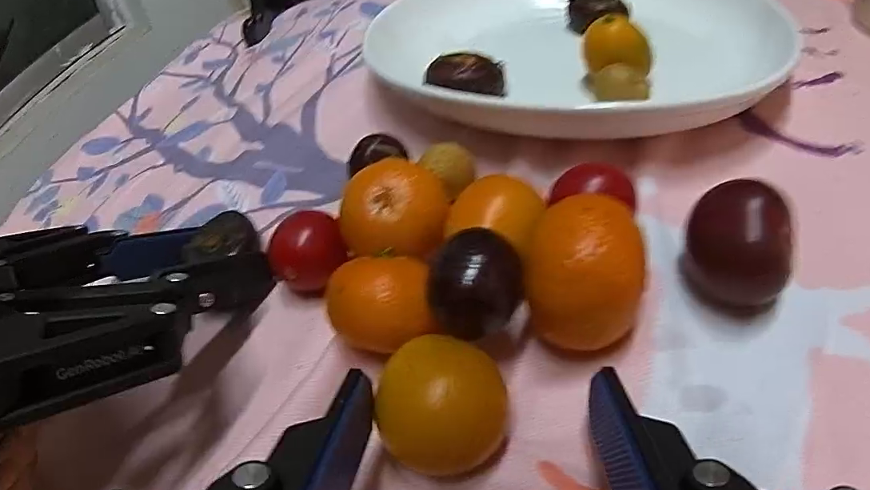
**Scanning the image from right to left, is the yellow-orange citrus passed before the lone reddish plum?
a: no b: yes**
a

**If a banner gradually covered the image from the bottom up, which of the lone reddish plum or the yellow-orange citrus would be hidden first?
a: the lone reddish plum b: the yellow-orange citrus**
b

**Which side of the lone reddish plum, left or right in the camera view, faces away from the yellow-orange citrus?
a: right b: left**
a

